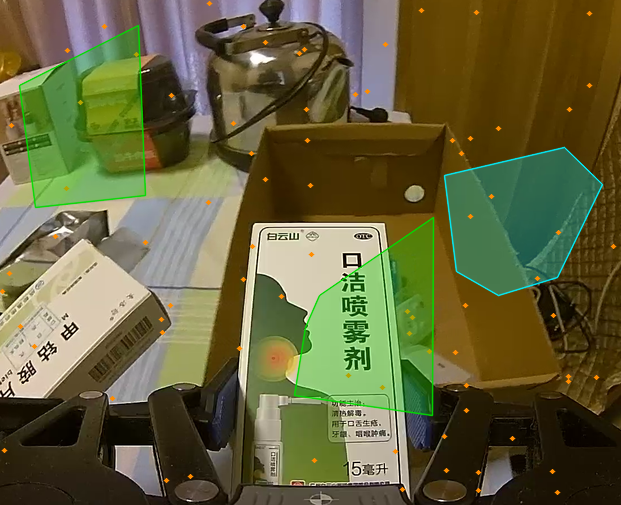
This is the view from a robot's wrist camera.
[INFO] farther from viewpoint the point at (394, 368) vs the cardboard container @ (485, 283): The cardboard container @ (485, 283).
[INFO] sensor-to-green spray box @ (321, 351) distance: 12.6 centimeters.
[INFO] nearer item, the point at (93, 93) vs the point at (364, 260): The point at (364, 260).
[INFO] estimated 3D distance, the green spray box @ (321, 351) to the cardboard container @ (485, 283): 26.9 centimeters.
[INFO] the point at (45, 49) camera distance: 139.3 centimeters.
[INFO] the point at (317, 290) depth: 14.0 centimeters.
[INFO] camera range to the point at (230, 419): 10.6 centimeters.
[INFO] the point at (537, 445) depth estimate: 6.7 centimeters.
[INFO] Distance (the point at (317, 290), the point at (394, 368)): 3.6 centimeters.
